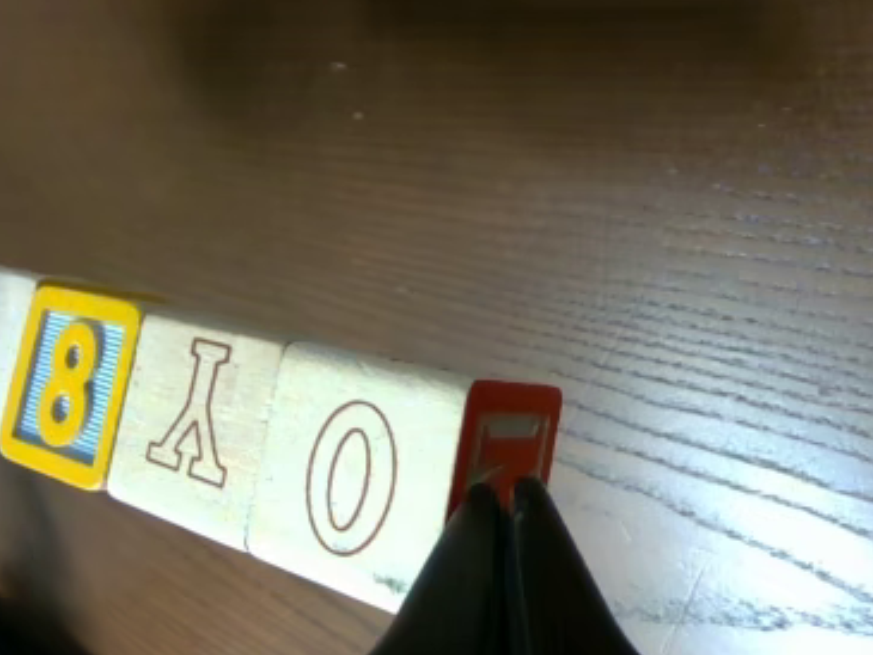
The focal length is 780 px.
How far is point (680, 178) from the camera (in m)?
0.195
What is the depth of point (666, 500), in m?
0.213
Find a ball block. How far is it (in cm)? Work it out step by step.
Location: (68, 390)
Endpoints: (47, 475), (89, 293)
Size in pixels = √((89 - 47)² + (475 - 293)²) = 187 px
Real size ≈ 3.2 cm
Depth = focal length × real size / size in pixels = 780 × 3.2 / 187 = 13.3 cm
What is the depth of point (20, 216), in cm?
38.3
